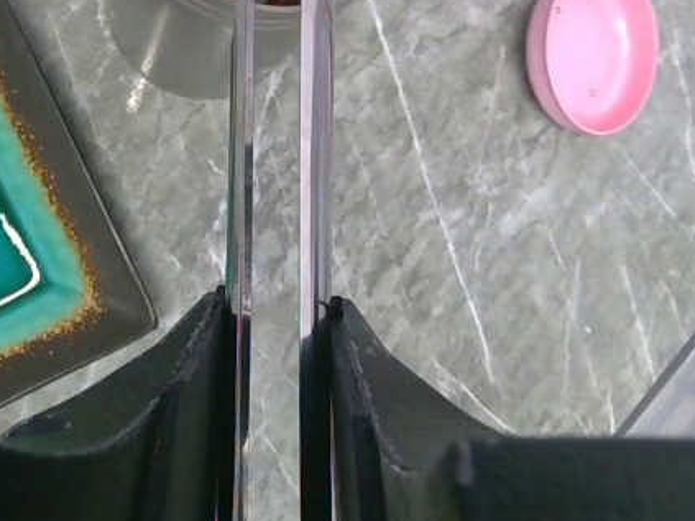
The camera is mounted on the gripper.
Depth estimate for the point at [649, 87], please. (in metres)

Somewhere near 0.452 m.

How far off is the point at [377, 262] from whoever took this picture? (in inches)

Depth: 16.0 in.

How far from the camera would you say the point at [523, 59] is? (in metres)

The camera is 0.439 m from the point at [523, 59].

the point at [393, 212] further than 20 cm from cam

Yes.

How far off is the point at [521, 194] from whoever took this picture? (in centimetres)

It's roughly 44.3 cm from the lens.

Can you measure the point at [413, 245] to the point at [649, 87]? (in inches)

About 8.1 in, straight-line.

